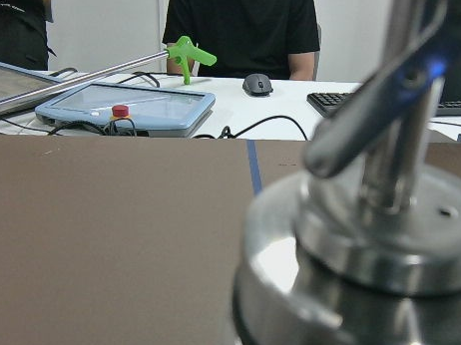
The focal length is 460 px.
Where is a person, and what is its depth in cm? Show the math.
Position in the image: (240, 3)
Opposite edges: (169, 3), (314, 8)
Apparent span = √((314 - 169)² + (8 - 3)²) = 145 px
True span ≈ 45.7 cm
Distance = focal length × true span / apparent span = 460 × 45.7 / 145 = 145.0 cm
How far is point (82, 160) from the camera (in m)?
0.525
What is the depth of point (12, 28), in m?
1.366
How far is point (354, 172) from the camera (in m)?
0.145
